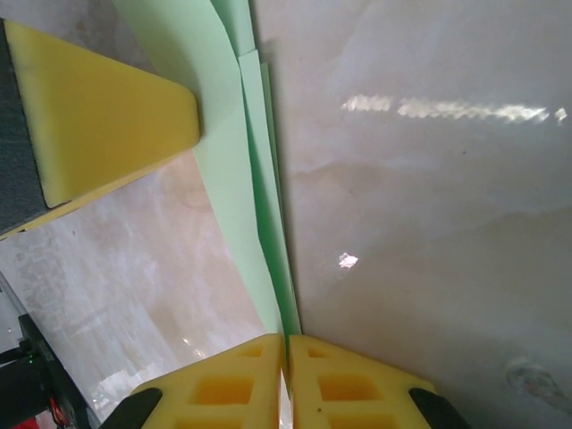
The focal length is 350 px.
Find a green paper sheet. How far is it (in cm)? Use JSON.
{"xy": [271, 231], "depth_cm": 8.4}
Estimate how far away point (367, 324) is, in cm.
7.2
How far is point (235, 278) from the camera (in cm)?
10.0
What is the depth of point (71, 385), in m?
0.33
